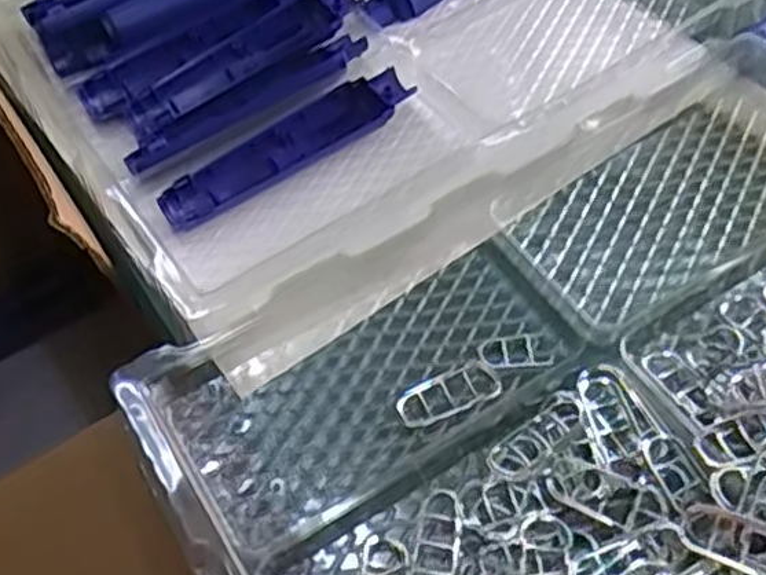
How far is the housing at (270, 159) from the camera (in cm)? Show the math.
Edges: (163, 214), (403, 84)
Real size ≈ 16.2 cm
Size in the image = √((403 - 163)² + (214 - 84)²) = 273 px
Focal length ≈ 870 px
Depth = focal length × real size / size in the image = 870 × 16.2 / 273 = 51.6 cm
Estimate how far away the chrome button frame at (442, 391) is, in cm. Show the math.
Edges: (398, 416), (497, 376)
Real size ≈ 5.2 cm
Size in the image = √((497 - 398)² + (416 - 376)²) = 107 px
Depth = focal length × real size / size in the image = 870 × 5.2 / 107 = 42.3 cm
